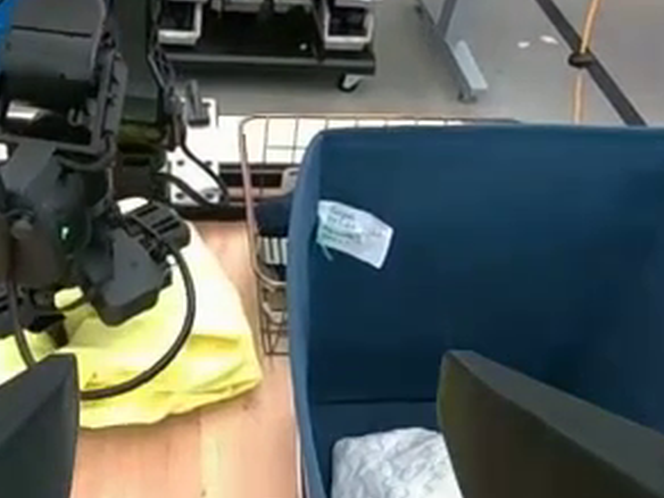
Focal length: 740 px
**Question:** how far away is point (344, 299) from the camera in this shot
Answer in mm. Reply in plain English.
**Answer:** Point (344, 299) is at a depth of 535 mm.

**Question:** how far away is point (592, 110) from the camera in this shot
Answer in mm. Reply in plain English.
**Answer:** Point (592, 110) is at a depth of 2647 mm.

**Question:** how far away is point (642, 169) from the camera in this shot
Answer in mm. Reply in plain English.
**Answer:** Point (642, 169) is at a depth of 519 mm.

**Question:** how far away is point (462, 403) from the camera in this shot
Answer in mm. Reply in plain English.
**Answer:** Point (462, 403) is at a depth of 104 mm.

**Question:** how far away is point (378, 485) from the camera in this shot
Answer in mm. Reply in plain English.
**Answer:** Point (378, 485) is at a depth of 530 mm.

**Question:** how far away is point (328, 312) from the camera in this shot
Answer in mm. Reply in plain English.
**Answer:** Point (328, 312) is at a depth of 541 mm.

